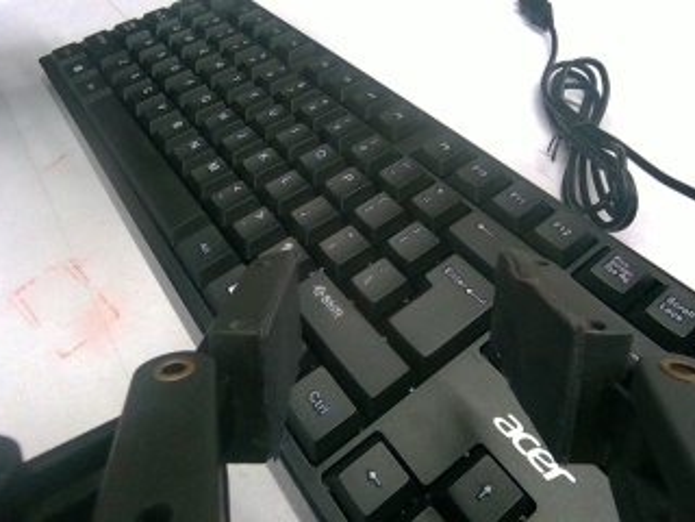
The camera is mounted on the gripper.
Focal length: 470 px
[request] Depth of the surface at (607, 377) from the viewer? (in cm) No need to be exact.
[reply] 7 cm.
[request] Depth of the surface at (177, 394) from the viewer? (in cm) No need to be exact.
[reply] 6 cm.
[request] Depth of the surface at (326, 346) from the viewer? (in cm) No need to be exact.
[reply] 14 cm.
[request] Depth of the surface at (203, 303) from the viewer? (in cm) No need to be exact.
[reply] 16 cm.
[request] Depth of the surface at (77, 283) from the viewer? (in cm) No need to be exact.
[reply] 19 cm.
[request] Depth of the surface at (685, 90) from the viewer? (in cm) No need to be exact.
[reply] 24 cm.
